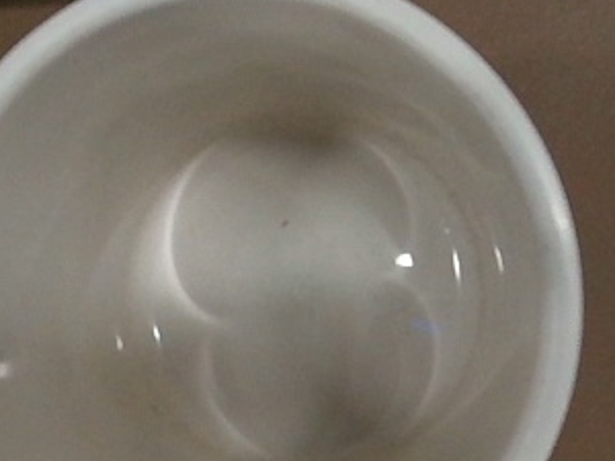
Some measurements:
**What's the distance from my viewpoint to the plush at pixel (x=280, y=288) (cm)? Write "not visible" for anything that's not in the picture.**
not visible

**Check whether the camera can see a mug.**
yep

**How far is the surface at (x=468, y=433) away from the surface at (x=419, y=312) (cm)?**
5.6

